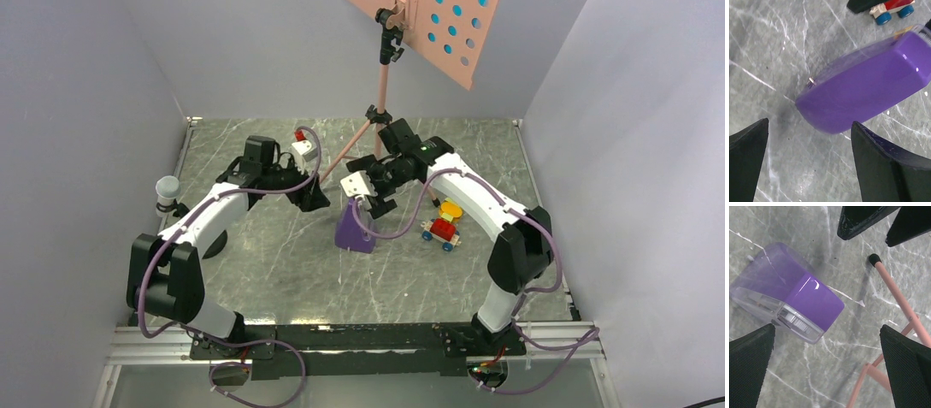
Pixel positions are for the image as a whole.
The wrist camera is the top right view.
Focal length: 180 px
(1) Is the purple metronome at pixel column 874, row 79 inside 9.3 centimeters of the manipulator's finger tips? True or false?
Solution: True.
